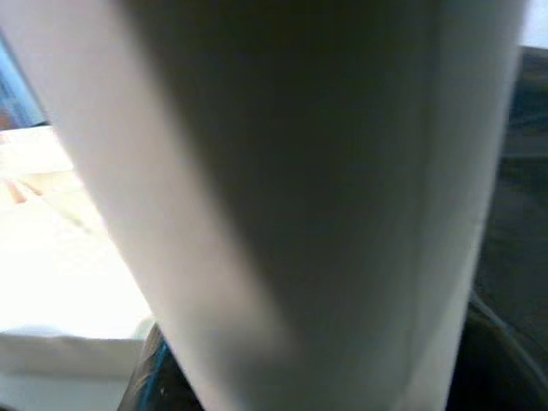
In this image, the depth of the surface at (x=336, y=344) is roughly 2.5 in.
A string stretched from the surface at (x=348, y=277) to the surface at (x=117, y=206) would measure 1.8 in.
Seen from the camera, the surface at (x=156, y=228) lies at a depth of 2.5 in.
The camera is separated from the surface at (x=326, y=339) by 2.5 in.
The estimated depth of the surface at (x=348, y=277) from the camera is 2.3 in.
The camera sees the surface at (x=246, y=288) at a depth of 2.4 in.
